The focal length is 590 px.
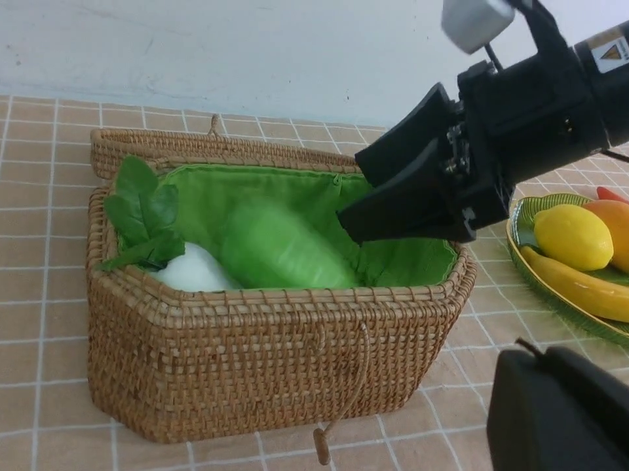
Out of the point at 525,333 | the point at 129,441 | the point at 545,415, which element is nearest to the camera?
the point at 545,415

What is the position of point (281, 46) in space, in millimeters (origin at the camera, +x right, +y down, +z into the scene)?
(-40, -232, 726)

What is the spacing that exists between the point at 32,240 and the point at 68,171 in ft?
0.364

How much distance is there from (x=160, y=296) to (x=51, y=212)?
284 mm

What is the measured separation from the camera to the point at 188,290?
0.361 metres

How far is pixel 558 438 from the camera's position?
0.086 metres

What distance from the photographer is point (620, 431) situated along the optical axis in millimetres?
88

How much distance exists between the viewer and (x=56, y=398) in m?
0.407

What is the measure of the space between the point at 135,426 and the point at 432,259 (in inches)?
9.39

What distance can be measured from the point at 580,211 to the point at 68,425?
52.5 centimetres

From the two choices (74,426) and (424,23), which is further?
(424,23)

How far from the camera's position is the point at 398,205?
1.092 ft

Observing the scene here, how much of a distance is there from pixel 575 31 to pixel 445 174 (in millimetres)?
623

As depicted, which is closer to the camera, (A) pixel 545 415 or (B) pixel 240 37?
(A) pixel 545 415

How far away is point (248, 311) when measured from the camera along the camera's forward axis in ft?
1.116

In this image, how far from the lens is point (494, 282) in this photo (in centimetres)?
61.2

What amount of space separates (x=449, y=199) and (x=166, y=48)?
49.2cm

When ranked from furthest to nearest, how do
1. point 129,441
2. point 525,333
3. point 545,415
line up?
point 525,333, point 129,441, point 545,415

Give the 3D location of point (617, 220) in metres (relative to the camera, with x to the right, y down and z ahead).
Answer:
(0.325, -0.016, 0.644)

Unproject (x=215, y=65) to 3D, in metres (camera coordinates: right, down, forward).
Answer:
(-0.120, -0.208, 0.725)

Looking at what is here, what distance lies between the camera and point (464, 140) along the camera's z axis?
317 mm

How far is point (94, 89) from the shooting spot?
2.322ft

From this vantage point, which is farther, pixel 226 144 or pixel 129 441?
pixel 226 144
